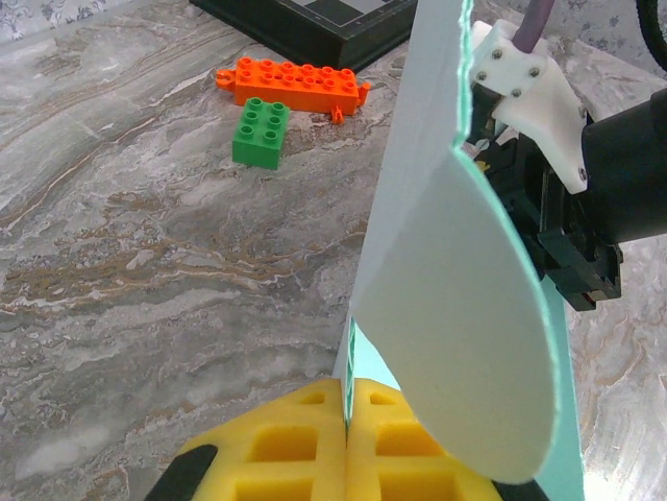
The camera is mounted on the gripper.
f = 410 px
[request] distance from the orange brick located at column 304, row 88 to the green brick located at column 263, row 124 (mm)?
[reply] 59
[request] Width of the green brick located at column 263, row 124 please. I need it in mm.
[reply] 31
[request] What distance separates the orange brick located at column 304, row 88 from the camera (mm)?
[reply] 317
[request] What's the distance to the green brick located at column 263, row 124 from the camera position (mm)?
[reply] 282
